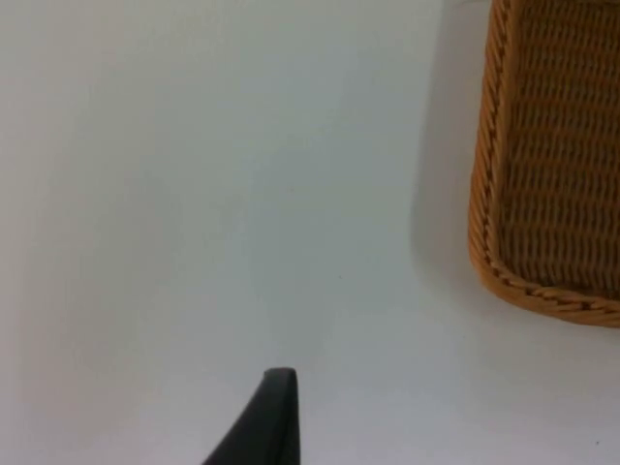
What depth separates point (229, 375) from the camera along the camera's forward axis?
37.6cm

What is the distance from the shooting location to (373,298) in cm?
39.4

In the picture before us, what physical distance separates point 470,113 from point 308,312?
7.63 inches

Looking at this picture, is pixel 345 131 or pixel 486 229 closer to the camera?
pixel 486 229

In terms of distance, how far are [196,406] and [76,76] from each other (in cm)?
26.1

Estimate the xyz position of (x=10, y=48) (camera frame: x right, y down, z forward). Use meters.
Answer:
(-0.231, -0.148, 0.456)

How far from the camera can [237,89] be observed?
448mm

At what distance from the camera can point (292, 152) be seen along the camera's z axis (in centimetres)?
43.0

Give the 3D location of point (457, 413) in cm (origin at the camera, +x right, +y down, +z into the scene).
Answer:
(8.9, 10.5, 37.0)

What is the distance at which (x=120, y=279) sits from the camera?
1.297 feet

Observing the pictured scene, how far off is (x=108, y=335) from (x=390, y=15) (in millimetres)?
322

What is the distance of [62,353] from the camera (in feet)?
1.24

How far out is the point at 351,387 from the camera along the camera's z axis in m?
0.38

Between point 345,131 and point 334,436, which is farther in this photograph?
point 345,131

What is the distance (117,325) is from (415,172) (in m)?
0.23

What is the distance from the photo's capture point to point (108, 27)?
0.46 m

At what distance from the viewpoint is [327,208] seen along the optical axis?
416 mm

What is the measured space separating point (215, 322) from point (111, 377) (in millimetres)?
71

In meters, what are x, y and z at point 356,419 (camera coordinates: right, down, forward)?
(0.026, 0.109, 0.368)

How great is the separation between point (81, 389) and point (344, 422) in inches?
6.46

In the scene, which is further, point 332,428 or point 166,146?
point 166,146
